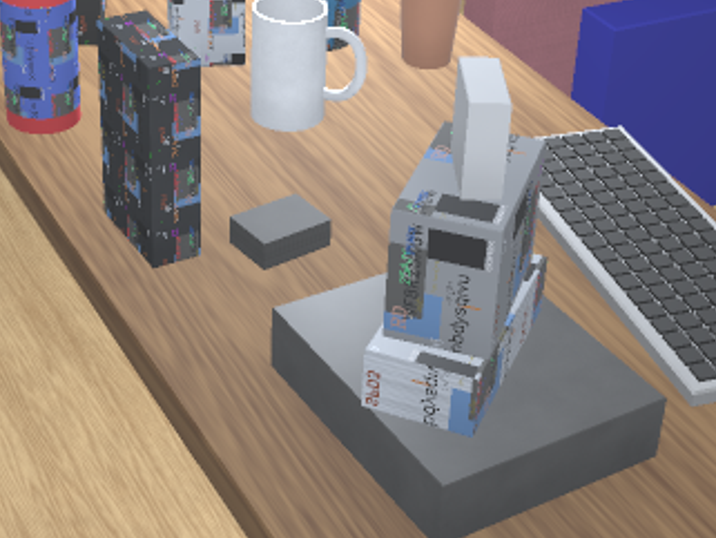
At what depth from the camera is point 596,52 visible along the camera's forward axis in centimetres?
277.2

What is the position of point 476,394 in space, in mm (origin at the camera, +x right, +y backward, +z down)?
(71, -976, 75)

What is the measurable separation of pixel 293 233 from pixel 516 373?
0.824 feet

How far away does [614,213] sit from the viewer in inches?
50.62

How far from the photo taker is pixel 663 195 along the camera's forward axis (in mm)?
1315

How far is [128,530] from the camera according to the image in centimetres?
227.6

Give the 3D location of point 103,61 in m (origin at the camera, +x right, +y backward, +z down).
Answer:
(-0.188, -1.198, -0.154)

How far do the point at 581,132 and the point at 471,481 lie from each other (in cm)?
51.2

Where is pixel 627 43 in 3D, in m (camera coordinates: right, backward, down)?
(0.463, -2.739, -0.386)

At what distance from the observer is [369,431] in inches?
40.24

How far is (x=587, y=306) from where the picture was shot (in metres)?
1.205

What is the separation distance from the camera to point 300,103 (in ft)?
4.571

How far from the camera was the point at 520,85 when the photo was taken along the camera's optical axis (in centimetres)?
150.0

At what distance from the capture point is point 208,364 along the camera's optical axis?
112.6 centimetres
